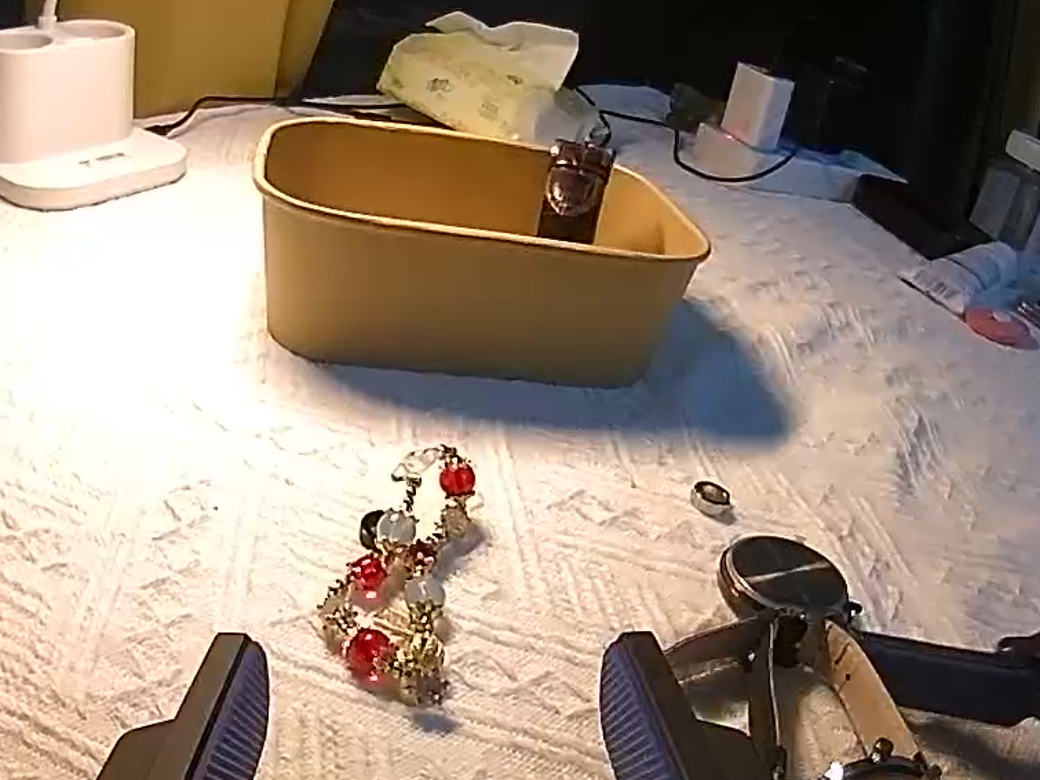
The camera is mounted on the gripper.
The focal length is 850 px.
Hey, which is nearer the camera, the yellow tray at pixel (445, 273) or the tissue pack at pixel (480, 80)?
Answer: yellow tray
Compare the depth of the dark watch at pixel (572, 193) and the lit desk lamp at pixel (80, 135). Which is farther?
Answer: lit desk lamp
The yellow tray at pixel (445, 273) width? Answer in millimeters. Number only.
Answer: 147
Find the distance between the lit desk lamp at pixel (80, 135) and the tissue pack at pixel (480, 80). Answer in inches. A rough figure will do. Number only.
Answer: 10
